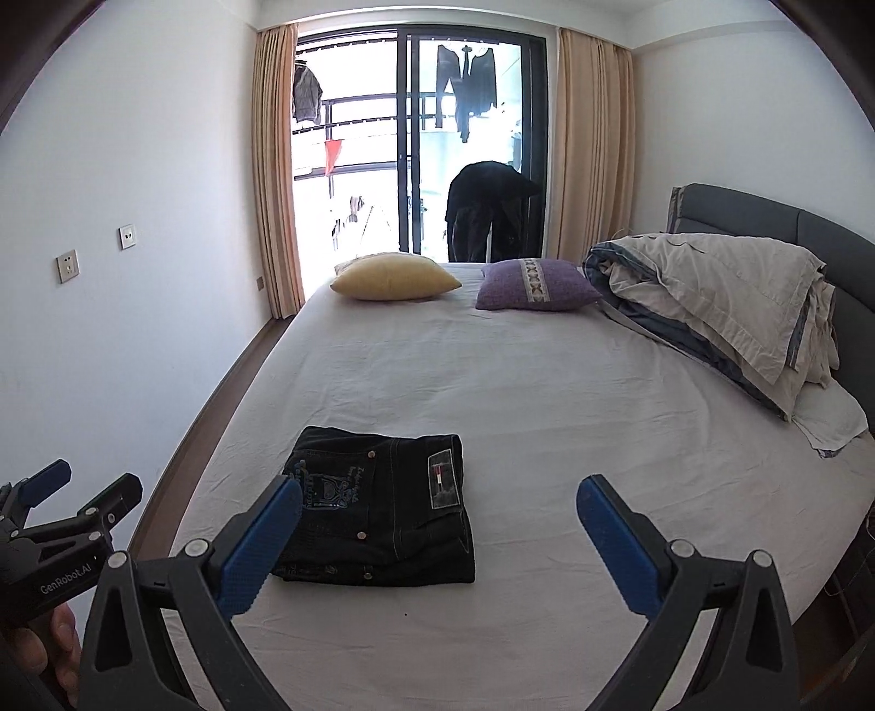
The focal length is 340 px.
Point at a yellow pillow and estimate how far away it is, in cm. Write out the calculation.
Position in the image: (396, 276)
Endpoints: (333, 278), (452, 274)
Apparent size = sqrt((452 - 333)**2 + (278 - 274)**2) = 119 px
Real size ~ 40.6 cm
Distance = focal length * real size / apparent size = 340 * 40.6 / 119 = 116.0 cm
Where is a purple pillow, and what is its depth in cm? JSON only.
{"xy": [536, 285], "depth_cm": 107.4}
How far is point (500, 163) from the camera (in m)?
2.025
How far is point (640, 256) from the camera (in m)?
0.944
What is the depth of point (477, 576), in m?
0.341
